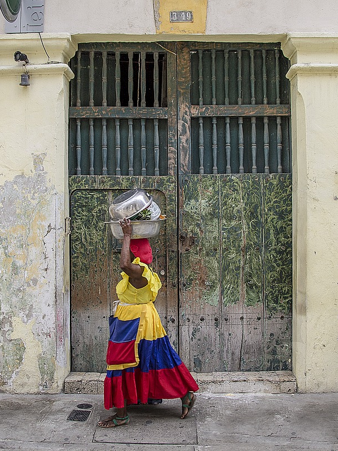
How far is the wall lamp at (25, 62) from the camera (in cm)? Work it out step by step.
Endpoints: (19, 51), (27, 86)
Real span ≈ 30.7 cm
Apparent span = sqrt((27 - 19)^2 + (86 - 51)^2) = 36 px
Focal length ≈ 520 px
Distance = focal length * real span / apparent span = 520 * 30.7 / 36 = 443.4 cm
